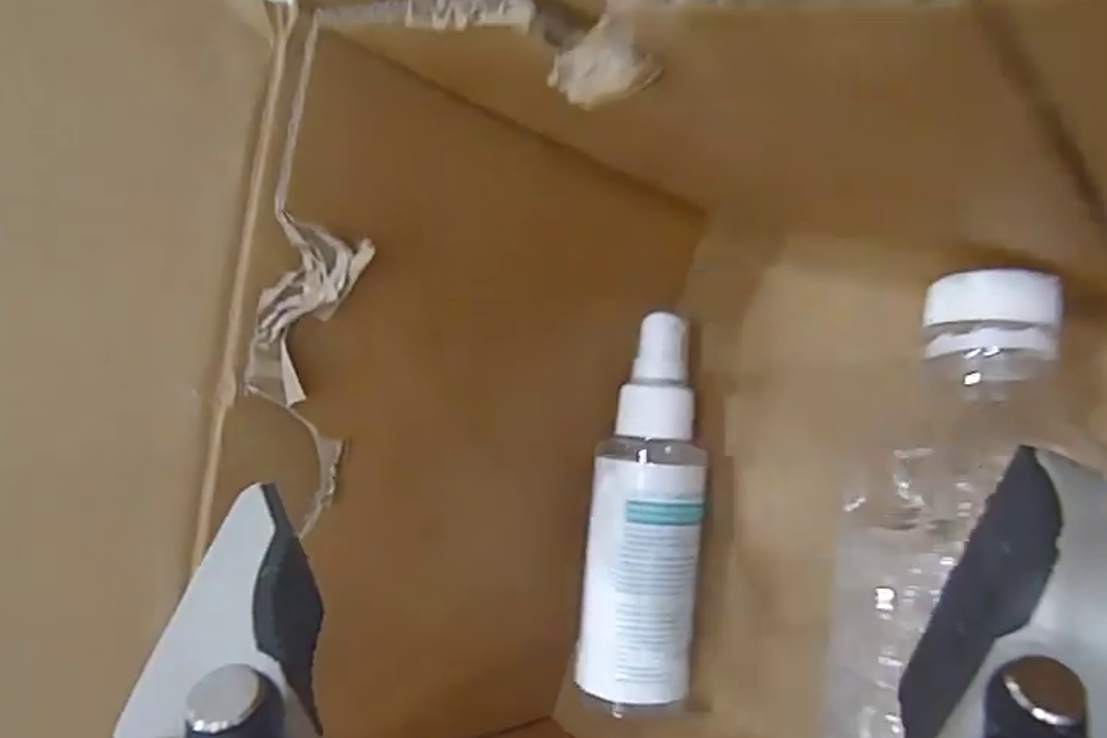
Taking its longest dimension, the small white spray bottle measures about 6 inches.
